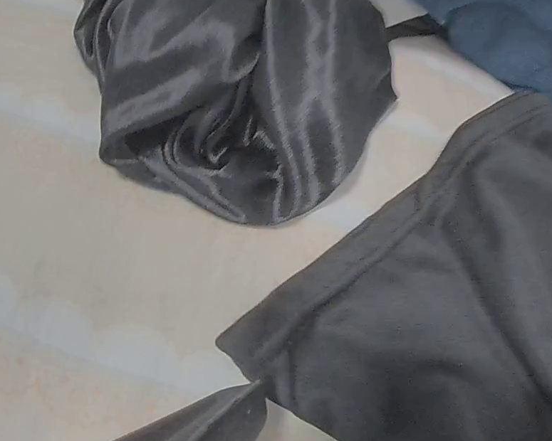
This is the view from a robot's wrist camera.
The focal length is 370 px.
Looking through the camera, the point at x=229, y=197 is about 14.6 cm away.
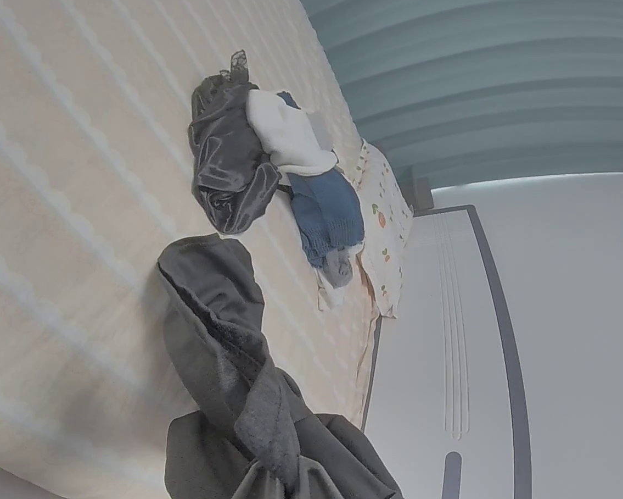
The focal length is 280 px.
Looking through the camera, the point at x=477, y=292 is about 91.5 cm away.
